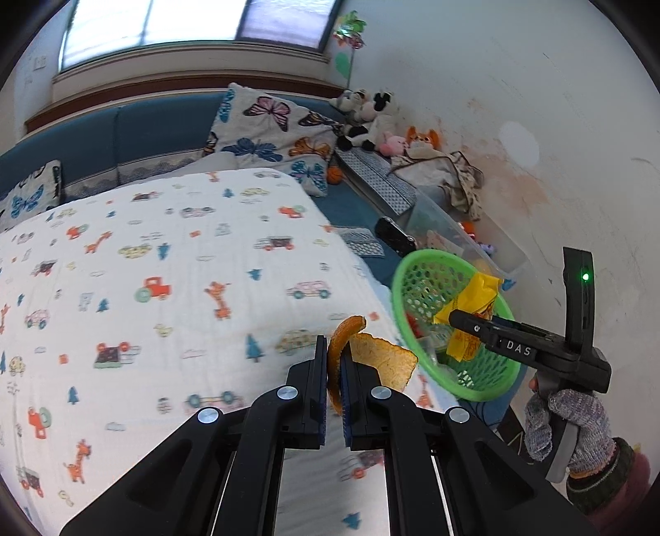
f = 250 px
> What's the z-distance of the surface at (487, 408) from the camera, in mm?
585 mm
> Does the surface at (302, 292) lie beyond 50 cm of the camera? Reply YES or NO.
NO
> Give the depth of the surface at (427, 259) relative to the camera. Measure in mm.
422 mm
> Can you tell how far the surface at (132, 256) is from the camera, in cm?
25.5 cm
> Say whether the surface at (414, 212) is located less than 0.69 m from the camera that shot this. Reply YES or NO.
NO
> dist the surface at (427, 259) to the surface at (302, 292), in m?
0.243 m
